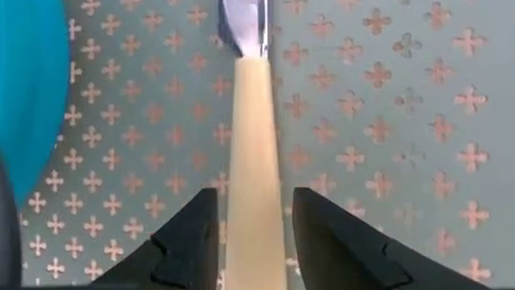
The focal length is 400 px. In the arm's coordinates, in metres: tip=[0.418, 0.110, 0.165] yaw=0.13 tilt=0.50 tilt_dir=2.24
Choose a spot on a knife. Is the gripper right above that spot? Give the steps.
Knife: at (255, 274)
Going straight down, the gripper lands at: (255, 200)
Gap right in the image ≈ 0.000 m
Gap up in the image ≈ -0.021 m
Image right, in the arm's axes = (cos(yaw), sin(yaw)) = (cos(0.13), sin(0.13)) = (0.992, 0.130)
Image up, in the arm's axes = (-sin(yaw), cos(yaw)) = (-0.130, 0.992)
Move = gap right · image right + gap up · image up = 0.000 · (0.992, 0.130) + (-0.021) · (-0.130, 0.992) = (0.003, -0.021) m
Goal = tip + move = (0.418, 0.110) + (0.003, -0.021) = (0.421, 0.089) m
Distance to move = √(0.003² + (-0.021)²) = 0.021 m
Lined up (within 0.02 m)? 0.021 ≥ 0.02, so no
